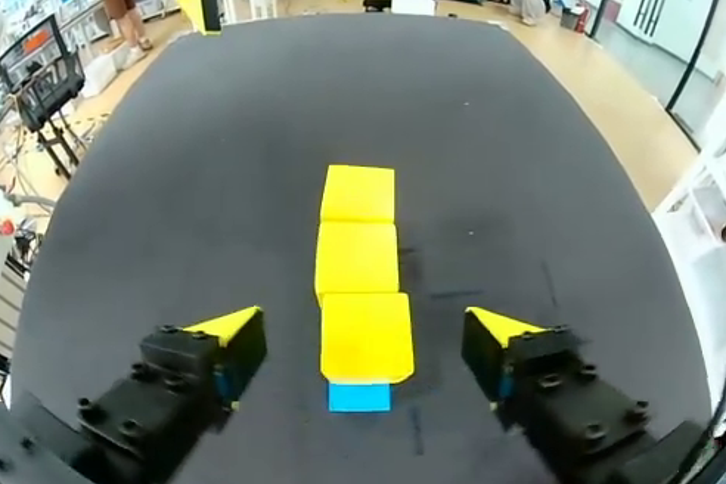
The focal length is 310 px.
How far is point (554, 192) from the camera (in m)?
0.26
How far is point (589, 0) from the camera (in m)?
2.98
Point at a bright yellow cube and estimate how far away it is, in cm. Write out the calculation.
Position in the image: (357, 253)
Endpoints: (316, 261), (397, 261)
Size in pixels = 397 - 316 = 81 px
Physical size ≈ 3.0 cm
Distance = focal length · physical size / size in pixels = 310 · 3.0 / 81 = 11.5 cm
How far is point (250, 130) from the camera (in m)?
0.29
